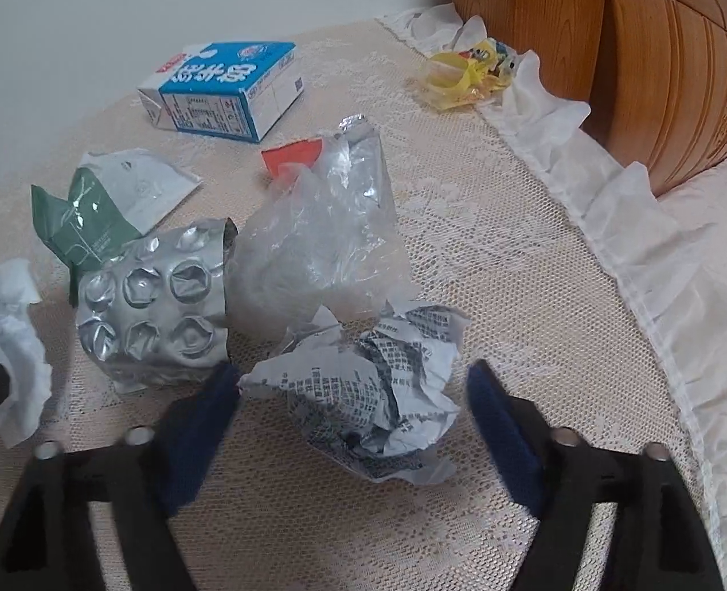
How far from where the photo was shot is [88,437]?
12.3 cm

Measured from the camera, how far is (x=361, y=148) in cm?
13.7

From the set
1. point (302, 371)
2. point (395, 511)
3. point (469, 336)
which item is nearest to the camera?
point (302, 371)

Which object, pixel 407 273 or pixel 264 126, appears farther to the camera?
pixel 264 126

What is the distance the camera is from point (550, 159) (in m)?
0.181

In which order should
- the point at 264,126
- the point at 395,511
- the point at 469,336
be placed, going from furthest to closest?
1. the point at 264,126
2. the point at 469,336
3. the point at 395,511

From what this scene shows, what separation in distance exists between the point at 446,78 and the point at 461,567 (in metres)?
0.259

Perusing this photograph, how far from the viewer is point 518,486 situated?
71 millimetres

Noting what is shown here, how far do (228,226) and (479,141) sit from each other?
0.502 ft

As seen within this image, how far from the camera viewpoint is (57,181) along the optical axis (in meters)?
0.201

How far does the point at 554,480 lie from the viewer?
6.1cm

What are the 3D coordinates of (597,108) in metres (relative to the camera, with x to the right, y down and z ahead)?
(0.267, -0.205, 0.291)

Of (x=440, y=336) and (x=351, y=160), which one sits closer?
(x=440, y=336)

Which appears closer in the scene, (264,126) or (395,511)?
(395,511)

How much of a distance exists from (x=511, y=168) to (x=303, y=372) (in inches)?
6.56

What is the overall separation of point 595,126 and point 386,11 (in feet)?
0.878

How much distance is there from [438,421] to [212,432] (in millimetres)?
63

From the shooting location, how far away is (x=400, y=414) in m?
0.091

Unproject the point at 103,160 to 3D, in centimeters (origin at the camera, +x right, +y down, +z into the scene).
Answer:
(-14.2, -7.2, 14.4)

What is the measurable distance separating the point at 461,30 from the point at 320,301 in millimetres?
287

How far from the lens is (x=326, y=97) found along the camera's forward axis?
0.713 feet

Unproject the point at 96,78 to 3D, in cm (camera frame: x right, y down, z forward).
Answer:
(-25.3, -20.2, 21.3)

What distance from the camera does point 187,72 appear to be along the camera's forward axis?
0.581ft
